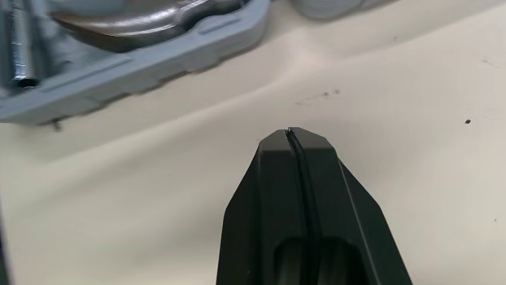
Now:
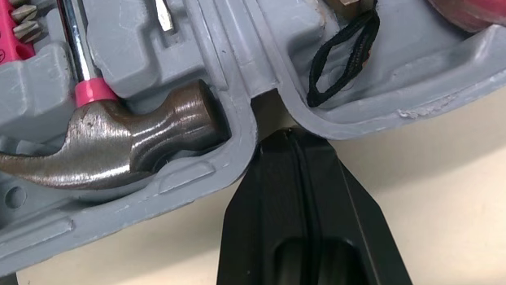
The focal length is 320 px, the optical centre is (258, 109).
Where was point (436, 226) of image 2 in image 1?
[393, 77]
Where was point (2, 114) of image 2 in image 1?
out of view
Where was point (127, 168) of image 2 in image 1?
[172, 24]
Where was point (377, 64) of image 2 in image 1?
out of view
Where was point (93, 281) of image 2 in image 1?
[132, 125]
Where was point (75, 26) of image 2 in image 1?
out of view
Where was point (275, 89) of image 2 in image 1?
out of view
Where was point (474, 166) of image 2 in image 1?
[418, 39]
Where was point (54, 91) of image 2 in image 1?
out of view
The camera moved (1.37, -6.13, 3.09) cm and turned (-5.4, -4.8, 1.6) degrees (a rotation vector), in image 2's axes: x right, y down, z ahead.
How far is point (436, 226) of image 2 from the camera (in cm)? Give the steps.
Same point in image 1: (393, 77)
Lens distortion: small
Without the rotation = (393, 77) rotated by (5.4, 4.8, -1.6) degrees = (427, 40)
Parallax in y = 40 − 226 = -186 px
Pixels from centre = 40 − 109 = -69 px
Depth = (focal length × move down − pixels from centre × move ahead) / parallax = (320 × (-6.13) − (-69) × 3.09) / (-186) = (-1961.6 − (-213.21)) / (-186) = -1748.39 / (-186) = 9.4 cm
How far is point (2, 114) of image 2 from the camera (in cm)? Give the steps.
Same point in image 1: out of view, so can't triangulate
Depth by eye ≈ 10.1 cm
